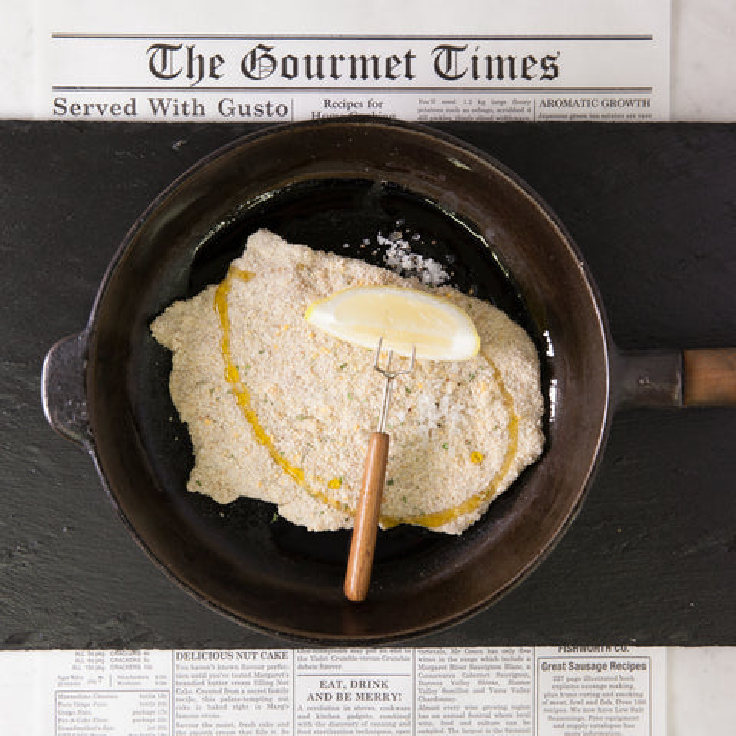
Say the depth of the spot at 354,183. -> 0.619 m
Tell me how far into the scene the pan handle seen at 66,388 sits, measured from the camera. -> 0.558 m
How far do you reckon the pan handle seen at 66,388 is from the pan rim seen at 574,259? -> 0.253 m
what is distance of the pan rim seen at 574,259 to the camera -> 0.579 m
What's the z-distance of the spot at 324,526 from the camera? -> 0.611 m
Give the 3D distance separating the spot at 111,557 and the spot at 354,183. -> 0.234 m
